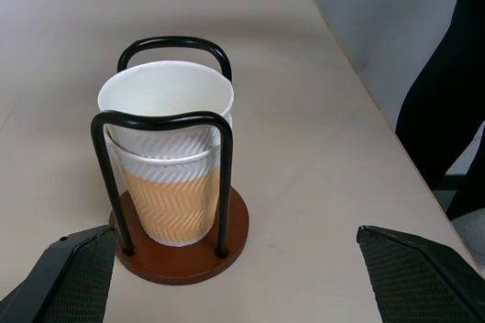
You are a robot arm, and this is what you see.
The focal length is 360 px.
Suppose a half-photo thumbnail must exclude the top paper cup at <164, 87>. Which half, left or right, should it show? right
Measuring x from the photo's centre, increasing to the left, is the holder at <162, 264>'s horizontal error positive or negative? positive
